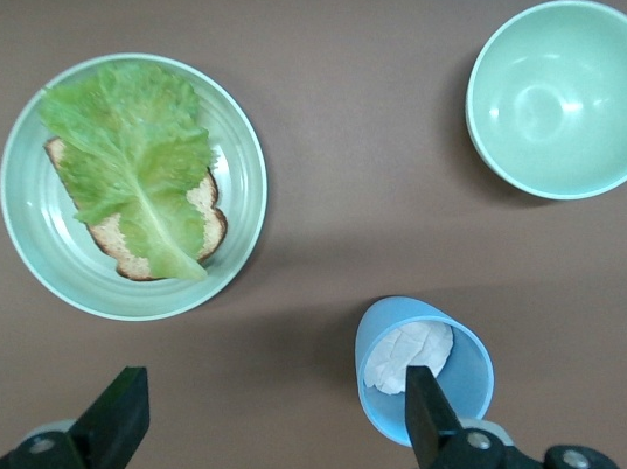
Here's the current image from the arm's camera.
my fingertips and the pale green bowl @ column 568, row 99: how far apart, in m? 0.312 metres, roughly.
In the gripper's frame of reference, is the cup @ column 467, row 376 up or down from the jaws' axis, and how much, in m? Move the gripper 0.058 metres down.
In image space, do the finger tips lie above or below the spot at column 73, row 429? The finger tips appear above the spot at column 73, row 429 in the picture.
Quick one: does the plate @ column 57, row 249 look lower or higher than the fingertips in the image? The plate @ column 57, row 249 is higher in the image.
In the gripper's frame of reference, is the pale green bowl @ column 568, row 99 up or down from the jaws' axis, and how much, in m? Move the gripper 0.128 metres up.
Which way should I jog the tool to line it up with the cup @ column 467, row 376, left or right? Pretty sure it's right.
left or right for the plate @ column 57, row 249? Left, as far as I can tell.
